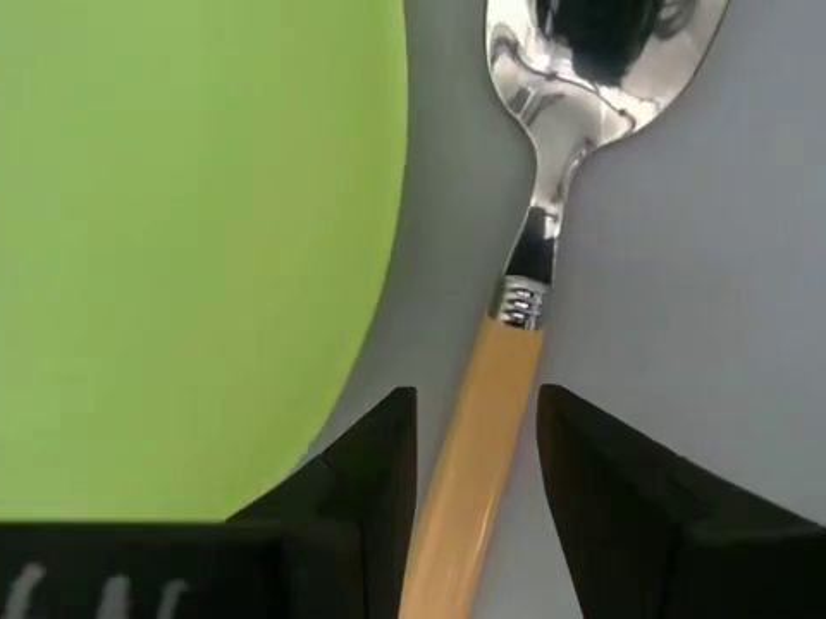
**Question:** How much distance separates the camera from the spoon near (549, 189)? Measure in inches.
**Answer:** It's 4.5in away.

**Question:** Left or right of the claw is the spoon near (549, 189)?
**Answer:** Right, as far as I can tell.

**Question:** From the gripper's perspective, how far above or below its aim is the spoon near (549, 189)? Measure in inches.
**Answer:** You need 1.5in up.

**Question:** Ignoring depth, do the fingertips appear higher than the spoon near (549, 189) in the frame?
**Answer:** No.

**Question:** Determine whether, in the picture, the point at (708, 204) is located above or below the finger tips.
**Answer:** In the picture, the point at (708, 204) is above the finger tips.

